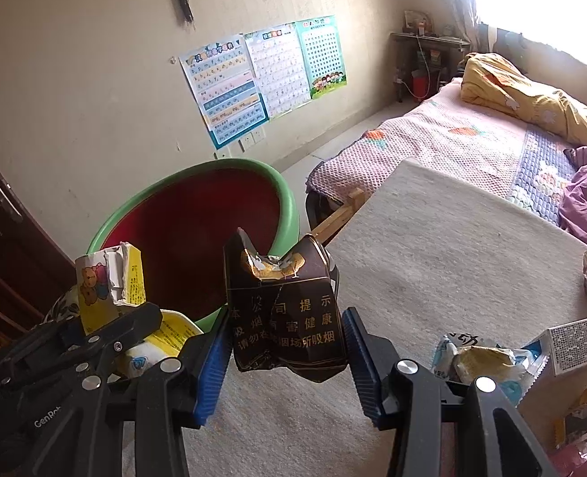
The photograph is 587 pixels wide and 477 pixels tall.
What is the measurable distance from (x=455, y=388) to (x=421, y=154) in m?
1.001

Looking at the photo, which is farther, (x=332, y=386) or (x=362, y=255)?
(x=362, y=255)

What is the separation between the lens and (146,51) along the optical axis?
0.925m

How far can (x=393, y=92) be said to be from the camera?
7.546 ft

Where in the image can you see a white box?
(583, 343)

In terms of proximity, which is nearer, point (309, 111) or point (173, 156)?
point (173, 156)

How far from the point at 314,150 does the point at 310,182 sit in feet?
3.772

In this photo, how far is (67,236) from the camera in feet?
3.439

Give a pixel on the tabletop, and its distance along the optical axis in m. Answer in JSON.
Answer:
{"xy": [443, 258], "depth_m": 0.240}

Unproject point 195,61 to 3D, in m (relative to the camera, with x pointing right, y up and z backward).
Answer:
(-0.485, 0.893, -1.111)

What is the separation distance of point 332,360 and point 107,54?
1396mm

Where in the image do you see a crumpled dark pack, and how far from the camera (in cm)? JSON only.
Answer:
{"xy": [284, 303], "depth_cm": 9.4}

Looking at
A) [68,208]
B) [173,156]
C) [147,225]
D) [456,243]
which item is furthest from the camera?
[173,156]

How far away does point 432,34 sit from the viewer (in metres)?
1.861

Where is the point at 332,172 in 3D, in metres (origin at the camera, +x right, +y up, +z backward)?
(0.128, 0.221, -0.894)

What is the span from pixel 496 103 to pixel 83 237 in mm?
2294

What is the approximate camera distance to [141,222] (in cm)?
33.1

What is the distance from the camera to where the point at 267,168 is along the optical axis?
0.942 feet

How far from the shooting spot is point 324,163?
0.929 meters

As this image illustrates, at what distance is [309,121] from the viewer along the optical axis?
181.3 centimetres
